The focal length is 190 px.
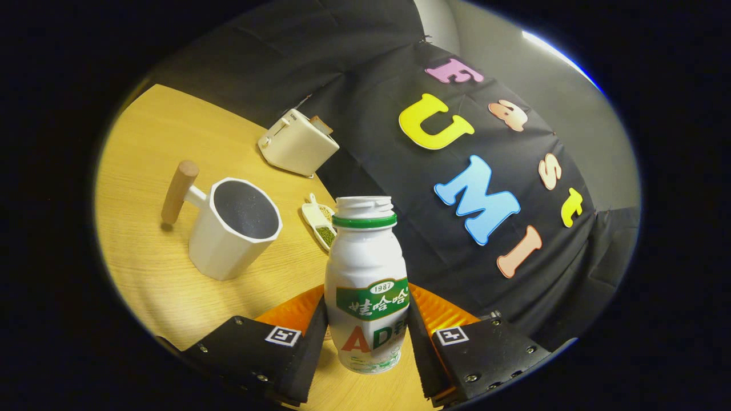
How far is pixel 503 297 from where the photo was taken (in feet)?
2.011

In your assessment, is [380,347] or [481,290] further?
[481,290]

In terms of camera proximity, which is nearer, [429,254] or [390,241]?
[390,241]

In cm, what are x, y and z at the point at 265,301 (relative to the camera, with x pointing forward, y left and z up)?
(16.2, 11.4, -11.3)

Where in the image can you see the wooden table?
(143,171)

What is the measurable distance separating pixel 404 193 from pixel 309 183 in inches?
13.95

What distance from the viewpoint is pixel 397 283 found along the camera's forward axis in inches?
3.91

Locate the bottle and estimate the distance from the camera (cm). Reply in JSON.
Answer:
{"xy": [366, 285], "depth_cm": 9.2}

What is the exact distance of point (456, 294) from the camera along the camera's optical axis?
2.189 feet

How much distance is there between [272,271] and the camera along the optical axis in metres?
0.215

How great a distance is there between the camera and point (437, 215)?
68.3 centimetres

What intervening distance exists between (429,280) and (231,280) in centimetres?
71.2

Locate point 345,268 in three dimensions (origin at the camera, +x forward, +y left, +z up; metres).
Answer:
(0.096, 0.013, -0.034)

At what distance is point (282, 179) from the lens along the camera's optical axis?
17.41 inches

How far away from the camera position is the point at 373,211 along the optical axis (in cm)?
9.7

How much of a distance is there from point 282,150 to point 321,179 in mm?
376

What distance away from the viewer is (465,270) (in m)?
0.661

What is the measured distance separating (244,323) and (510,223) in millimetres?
854
